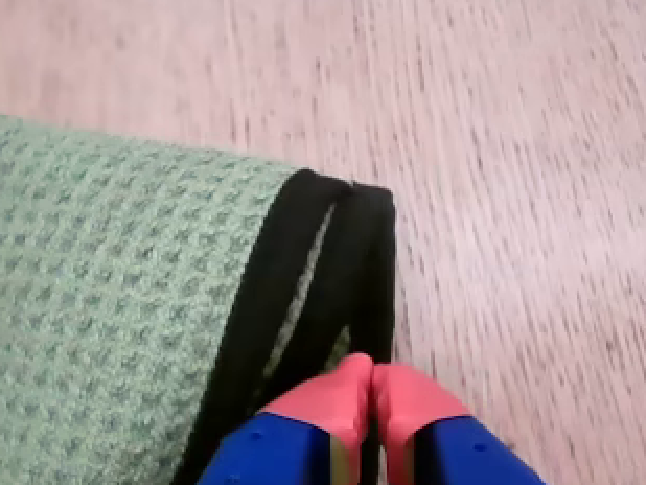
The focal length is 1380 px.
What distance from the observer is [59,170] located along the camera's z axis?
216mm

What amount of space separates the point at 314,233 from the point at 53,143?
0.173 feet

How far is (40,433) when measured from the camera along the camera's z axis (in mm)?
198

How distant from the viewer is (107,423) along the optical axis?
7.58 inches

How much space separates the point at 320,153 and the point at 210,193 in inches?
2.57

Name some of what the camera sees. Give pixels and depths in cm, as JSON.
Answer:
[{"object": "folded green waffle-weave cloth", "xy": [1, 402], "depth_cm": 20.4}]

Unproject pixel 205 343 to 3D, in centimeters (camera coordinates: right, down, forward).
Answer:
(-1.6, 1.4, 19.0)

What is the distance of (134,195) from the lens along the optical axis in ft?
0.681

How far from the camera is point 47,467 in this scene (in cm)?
19.5

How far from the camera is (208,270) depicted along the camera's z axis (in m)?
0.195

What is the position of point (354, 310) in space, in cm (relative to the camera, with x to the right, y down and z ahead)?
(0.5, 1.0, 20.4)

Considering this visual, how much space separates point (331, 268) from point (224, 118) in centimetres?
8.4

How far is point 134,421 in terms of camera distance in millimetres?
191

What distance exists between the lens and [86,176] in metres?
0.213
